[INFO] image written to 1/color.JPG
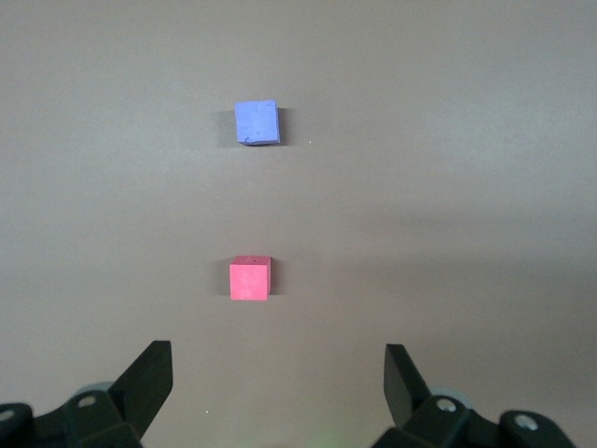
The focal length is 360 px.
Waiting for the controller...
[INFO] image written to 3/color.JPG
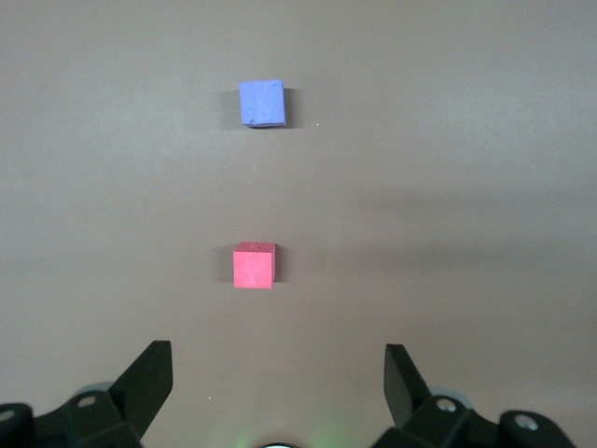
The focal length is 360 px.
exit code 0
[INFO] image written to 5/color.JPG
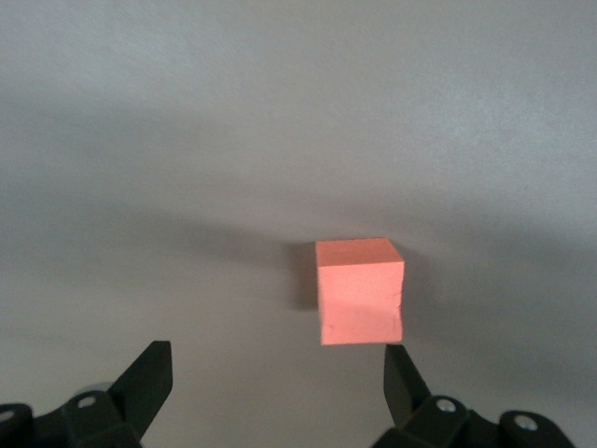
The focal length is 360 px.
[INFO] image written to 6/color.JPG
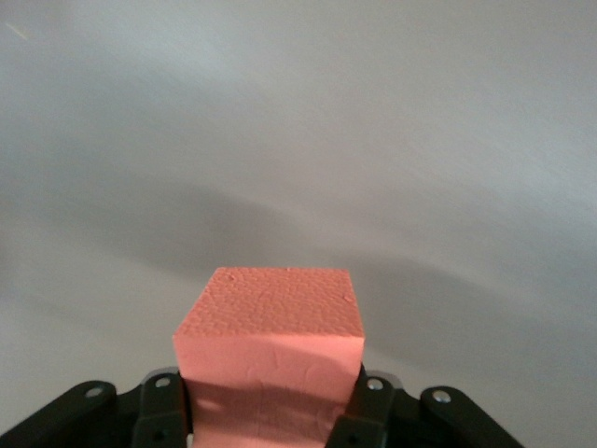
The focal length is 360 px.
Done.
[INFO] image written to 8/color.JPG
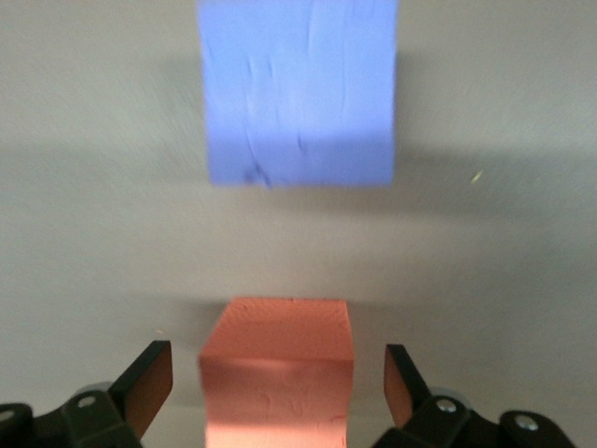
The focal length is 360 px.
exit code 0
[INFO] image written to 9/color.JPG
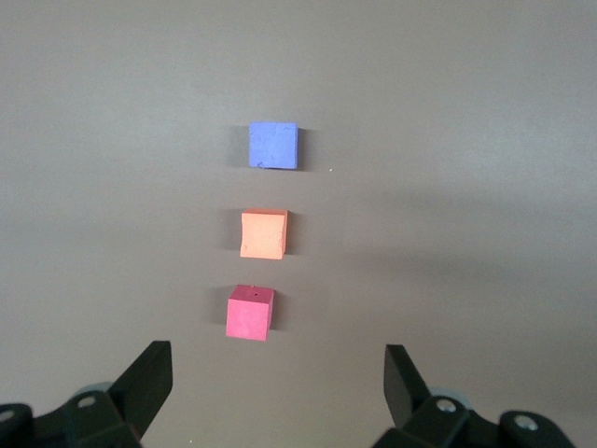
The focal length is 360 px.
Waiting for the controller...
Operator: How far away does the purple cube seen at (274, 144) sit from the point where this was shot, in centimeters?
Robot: 47.4
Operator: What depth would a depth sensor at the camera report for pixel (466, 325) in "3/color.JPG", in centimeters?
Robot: 64.0
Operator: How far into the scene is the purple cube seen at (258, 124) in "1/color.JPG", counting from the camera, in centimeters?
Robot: 54.1
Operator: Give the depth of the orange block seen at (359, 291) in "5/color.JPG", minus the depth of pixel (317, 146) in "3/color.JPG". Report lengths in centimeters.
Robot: -34.0
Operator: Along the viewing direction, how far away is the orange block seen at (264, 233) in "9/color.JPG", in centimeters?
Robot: 49.7
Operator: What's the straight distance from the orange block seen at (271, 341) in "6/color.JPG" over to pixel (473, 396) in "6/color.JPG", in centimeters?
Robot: 23.7
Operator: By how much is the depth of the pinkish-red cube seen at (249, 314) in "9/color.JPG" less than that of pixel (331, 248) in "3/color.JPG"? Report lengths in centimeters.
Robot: 9.3
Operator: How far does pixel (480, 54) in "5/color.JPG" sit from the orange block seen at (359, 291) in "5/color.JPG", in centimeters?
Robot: 18.8
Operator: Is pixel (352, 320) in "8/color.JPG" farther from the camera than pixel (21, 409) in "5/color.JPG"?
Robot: yes
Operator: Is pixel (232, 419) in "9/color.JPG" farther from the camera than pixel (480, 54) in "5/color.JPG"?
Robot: yes
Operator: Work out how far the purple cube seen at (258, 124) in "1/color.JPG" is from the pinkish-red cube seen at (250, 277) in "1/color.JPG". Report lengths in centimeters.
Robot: 23.8
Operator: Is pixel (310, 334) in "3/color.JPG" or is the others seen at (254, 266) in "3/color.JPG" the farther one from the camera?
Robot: pixel (310, 334) in "3/color.JPG"
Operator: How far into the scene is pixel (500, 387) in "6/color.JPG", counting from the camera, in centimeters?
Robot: 27.1
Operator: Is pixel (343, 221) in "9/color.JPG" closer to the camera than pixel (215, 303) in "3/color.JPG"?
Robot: yes
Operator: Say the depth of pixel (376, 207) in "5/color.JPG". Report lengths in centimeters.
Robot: 28.9
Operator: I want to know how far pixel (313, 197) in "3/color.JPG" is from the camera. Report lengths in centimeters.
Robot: 59.9
